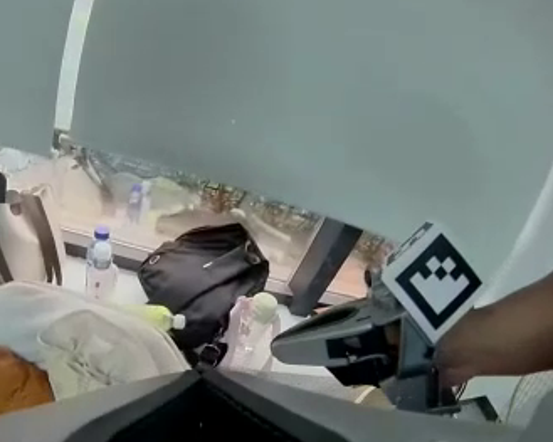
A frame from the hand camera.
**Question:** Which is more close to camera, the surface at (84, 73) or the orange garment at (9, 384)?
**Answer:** The orange garment at (9, 384)

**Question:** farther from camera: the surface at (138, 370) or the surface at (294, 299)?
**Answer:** The surface at (294, 299)

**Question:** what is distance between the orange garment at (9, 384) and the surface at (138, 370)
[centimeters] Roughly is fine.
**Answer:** About 24cm

